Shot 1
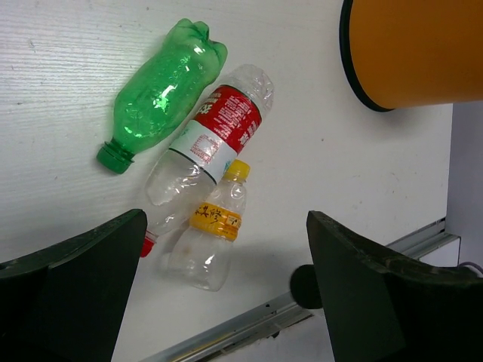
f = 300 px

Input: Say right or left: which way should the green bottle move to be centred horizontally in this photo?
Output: right
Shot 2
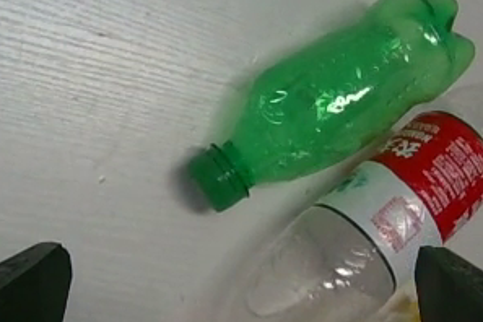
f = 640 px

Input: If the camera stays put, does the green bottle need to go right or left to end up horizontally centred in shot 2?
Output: left
